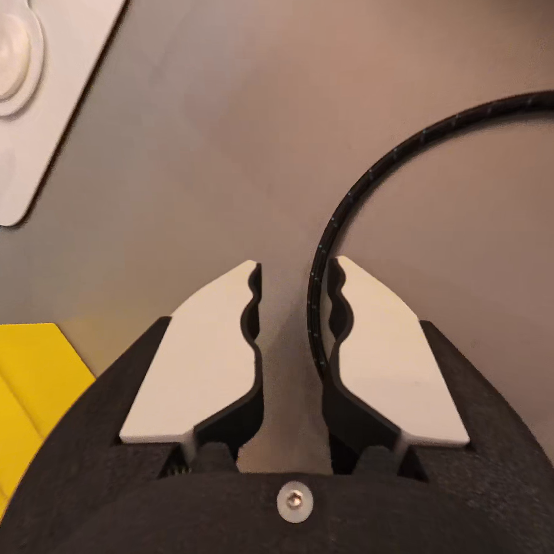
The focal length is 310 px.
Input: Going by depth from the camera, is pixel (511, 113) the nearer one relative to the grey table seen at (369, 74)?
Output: yes
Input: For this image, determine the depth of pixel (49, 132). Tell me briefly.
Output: It's 251 mm away.
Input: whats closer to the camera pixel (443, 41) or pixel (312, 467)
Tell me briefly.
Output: Pixel (443, 41), by the look of it.
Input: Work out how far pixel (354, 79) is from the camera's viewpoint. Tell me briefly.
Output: Roughly 159 mm from the viewpoint.
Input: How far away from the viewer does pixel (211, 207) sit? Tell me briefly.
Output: The camera is 196 mm from pixel (211, 207).
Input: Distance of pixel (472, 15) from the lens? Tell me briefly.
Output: That's 137 mm.
